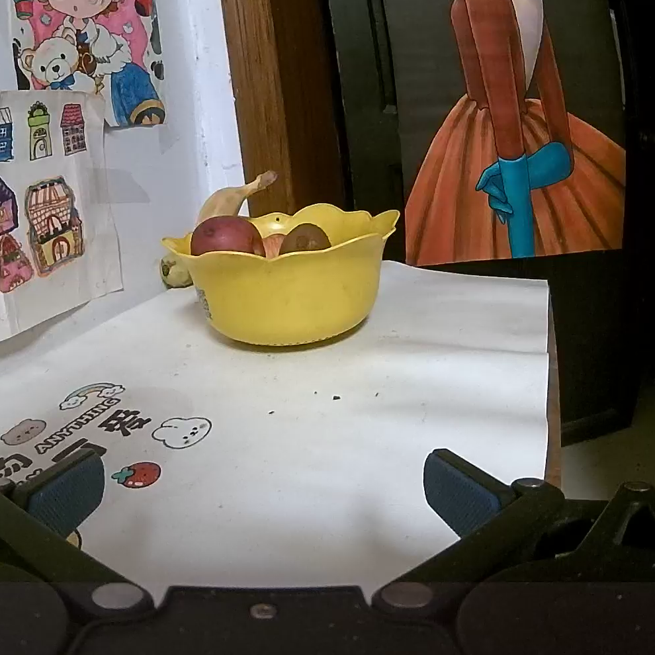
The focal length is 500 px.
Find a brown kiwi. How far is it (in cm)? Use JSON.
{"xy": [307, 237], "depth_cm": 40.4}
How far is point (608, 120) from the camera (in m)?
0.851
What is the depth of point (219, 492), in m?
0.274
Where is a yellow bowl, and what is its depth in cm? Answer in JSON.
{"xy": [300, 298], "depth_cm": 39.4}
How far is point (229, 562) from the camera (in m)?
0.222
